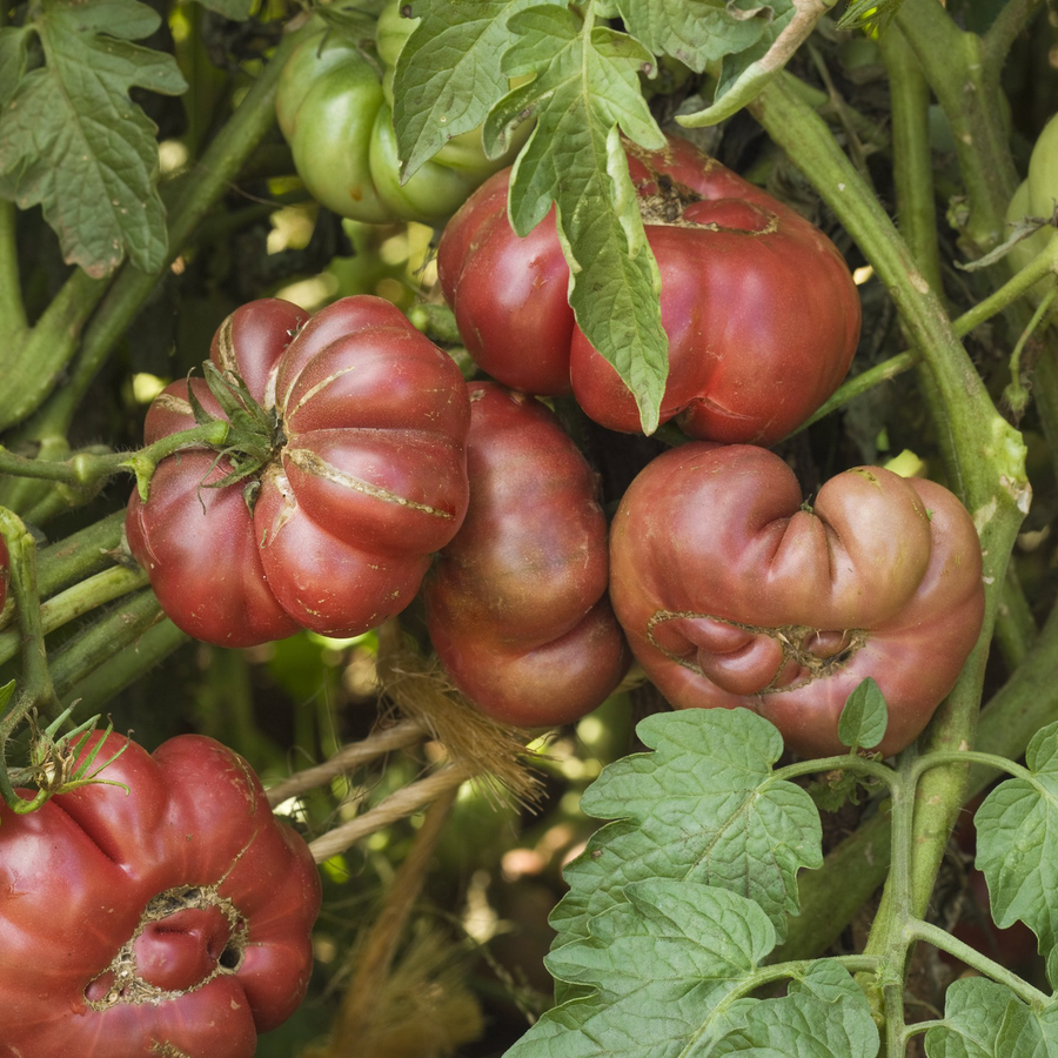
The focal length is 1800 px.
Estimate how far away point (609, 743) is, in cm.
69.5
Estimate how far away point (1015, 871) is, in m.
0.41
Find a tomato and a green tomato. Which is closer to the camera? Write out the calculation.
Tomato: at (712, 305), depth: about 43.9 cm
Green tomato: at (366, 141), depth: about 52.3 cm
Compare the depths: 43.9 < 52.3
Answer: tomato
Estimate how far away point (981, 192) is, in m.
0.51
